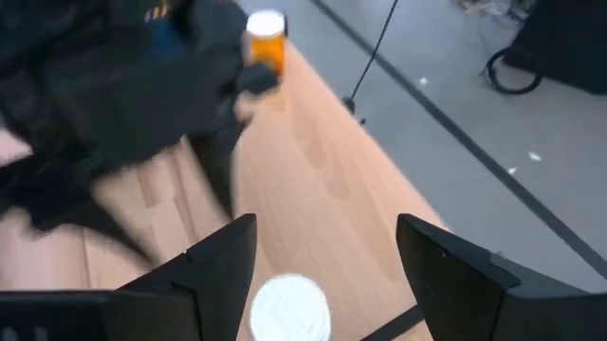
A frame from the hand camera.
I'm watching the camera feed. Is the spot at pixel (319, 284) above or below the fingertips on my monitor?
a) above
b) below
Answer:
b
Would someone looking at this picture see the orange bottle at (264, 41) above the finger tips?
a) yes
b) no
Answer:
a
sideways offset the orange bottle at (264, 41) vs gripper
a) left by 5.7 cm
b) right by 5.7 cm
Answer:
a
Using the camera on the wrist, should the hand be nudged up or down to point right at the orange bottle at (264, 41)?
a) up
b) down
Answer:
a
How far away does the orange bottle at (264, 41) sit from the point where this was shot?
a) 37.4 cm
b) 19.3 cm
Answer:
a
